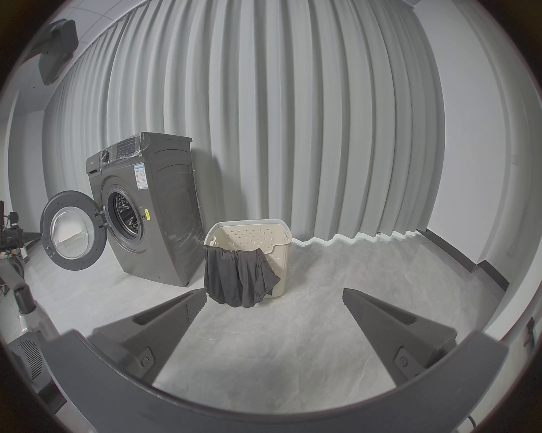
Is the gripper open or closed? It is open.
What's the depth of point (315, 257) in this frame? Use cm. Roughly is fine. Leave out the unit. 103
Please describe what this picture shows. A wide-angle view from a gripper shows a dark front-loading washing machine and a light-coloured laundry basket with a dark cloth hanging over its edge, in front of a pale curtain.
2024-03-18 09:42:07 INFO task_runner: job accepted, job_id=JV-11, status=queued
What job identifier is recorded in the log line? JV-11
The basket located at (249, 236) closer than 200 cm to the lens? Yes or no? yes
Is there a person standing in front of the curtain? No.
